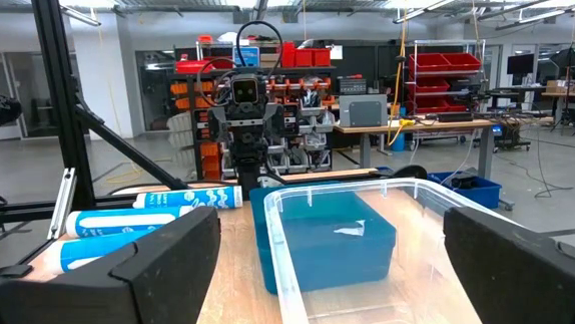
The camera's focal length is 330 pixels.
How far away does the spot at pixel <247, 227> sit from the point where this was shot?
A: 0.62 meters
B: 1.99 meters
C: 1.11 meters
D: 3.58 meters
A
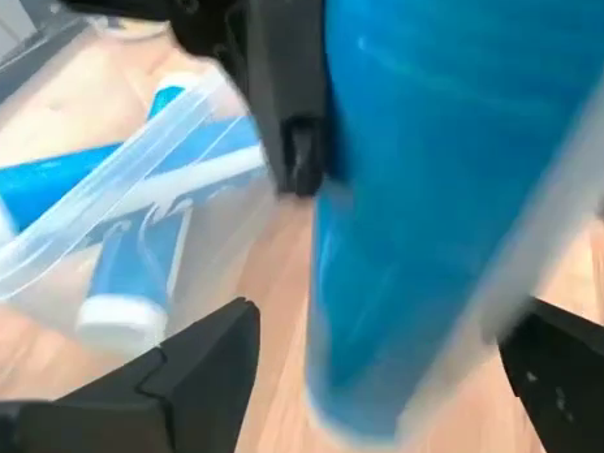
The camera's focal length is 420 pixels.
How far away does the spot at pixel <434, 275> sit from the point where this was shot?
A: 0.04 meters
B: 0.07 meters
B
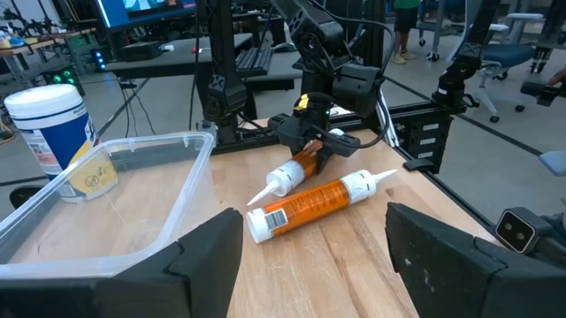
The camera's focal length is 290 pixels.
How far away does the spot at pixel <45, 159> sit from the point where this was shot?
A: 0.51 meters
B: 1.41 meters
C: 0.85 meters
A
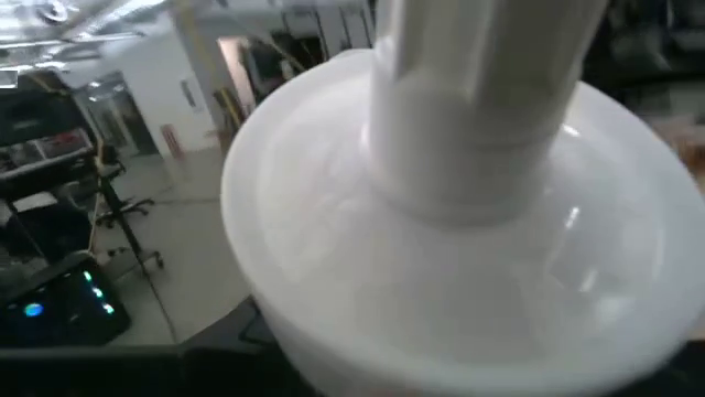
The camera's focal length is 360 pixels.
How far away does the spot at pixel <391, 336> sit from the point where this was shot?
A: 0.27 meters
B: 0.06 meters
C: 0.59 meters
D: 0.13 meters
B
